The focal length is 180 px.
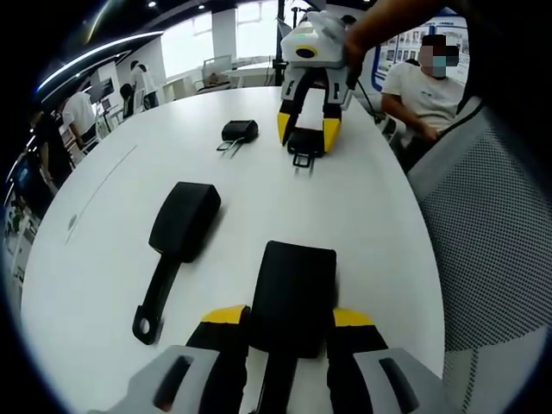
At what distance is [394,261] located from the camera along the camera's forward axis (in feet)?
0.483

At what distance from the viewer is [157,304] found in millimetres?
119

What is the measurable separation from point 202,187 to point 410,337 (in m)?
0.233

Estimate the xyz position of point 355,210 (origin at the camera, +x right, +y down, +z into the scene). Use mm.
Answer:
(75, -13, 184)

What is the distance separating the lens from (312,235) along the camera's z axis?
0.545ft

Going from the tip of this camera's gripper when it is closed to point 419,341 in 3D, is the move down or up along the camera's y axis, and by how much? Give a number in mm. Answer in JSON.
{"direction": "down", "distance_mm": 43}

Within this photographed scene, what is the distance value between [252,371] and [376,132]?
424 millimetres

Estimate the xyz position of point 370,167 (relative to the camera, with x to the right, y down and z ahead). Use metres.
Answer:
(0.121, -0.078, 0.233)

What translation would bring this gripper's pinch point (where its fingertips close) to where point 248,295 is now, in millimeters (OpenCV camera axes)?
(-32, -2, 17)

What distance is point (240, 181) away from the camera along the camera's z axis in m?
0.211

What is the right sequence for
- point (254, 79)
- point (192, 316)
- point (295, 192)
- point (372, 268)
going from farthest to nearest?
1. point (254, 79)
2. point (295, 192)
3. point (372, 268)
4. point (192, 316)

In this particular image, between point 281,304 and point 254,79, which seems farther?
point 254,79

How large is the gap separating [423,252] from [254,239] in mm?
174

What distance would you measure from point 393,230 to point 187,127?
0.446 metres

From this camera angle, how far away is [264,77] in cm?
154.8

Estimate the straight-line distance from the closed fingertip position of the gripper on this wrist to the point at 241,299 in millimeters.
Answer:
40

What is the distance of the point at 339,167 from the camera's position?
0.229 m

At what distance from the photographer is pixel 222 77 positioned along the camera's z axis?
73.36 inches

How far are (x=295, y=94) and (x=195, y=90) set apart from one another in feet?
9.018

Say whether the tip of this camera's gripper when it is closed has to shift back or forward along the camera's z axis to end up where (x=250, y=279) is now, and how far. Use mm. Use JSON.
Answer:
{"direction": "forward", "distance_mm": 25}

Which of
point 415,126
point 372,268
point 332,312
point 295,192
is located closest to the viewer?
point 332,312

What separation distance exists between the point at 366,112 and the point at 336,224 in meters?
0.412

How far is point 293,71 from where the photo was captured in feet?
0.668

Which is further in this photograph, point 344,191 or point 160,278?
point 344,191

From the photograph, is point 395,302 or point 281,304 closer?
point 281,304

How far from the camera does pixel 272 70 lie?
1342 mm

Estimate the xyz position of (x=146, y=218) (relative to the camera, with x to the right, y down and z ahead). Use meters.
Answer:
(-0.172, -0.005, 0.178)
